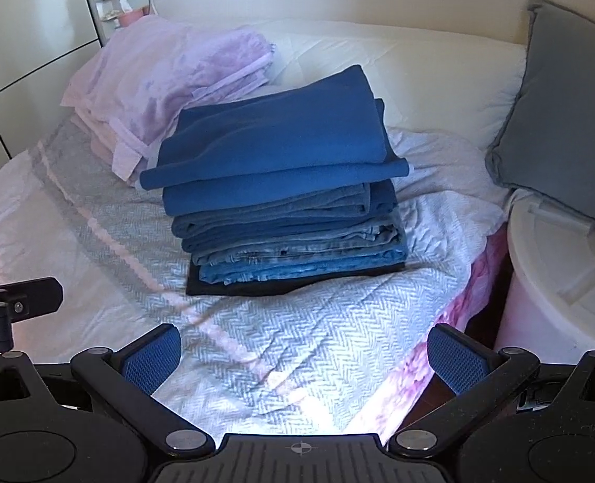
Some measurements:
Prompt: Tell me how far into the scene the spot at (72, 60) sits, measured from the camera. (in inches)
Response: 74.2 inches

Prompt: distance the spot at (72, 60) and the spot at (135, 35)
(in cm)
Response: 127.1 centimeters

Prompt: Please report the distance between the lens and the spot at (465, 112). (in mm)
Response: 667 millimeters

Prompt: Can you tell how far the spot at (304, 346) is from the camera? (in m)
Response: 0.485 meters

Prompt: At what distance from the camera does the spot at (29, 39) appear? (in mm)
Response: 1628 millimeters

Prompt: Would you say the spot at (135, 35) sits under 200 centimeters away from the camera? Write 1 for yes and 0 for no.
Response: 1

